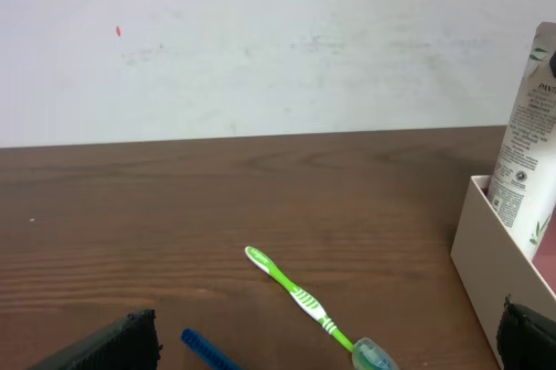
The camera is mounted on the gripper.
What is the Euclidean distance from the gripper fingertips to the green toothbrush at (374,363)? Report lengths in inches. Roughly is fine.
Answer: 6 inches away.
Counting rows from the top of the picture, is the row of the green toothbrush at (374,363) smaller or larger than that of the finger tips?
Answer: The row number is larger for the green toothbrush at (374,363).
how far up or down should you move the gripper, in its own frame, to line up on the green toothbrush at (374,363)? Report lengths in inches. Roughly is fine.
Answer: The gripper should go 5 inches down.
